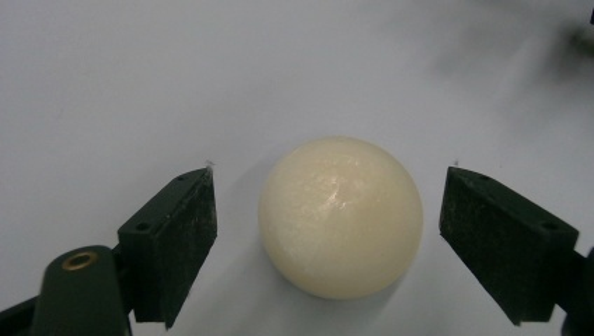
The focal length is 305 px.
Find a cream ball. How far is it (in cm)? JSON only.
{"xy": [341, 214], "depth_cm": 11.4}
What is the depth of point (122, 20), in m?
0.22
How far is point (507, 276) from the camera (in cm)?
7.1
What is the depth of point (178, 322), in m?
0.12
